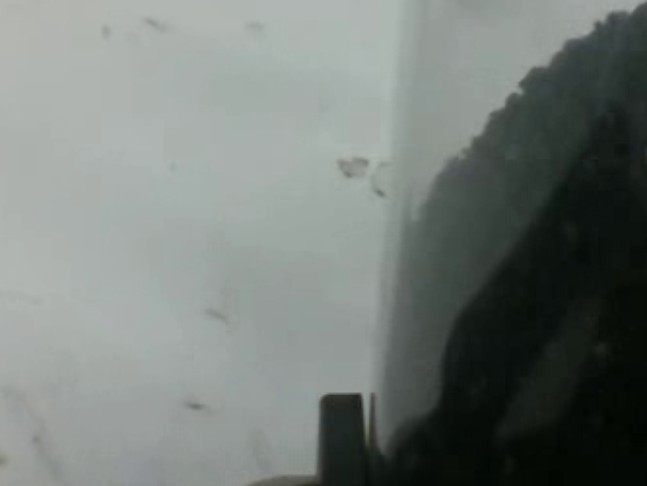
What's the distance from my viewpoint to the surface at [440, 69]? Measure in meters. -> Somewhere near 0.305m.
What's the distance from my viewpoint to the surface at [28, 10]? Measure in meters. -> Somewhere near 0.319m.
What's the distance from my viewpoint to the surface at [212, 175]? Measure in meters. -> Somewhere near 0.279m.
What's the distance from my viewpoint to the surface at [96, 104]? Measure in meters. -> Somewhere near 0.295m.
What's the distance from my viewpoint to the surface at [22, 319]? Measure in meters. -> Somewhere near 0.251m.
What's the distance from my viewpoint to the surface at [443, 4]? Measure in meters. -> Somewhere near 0.322m.
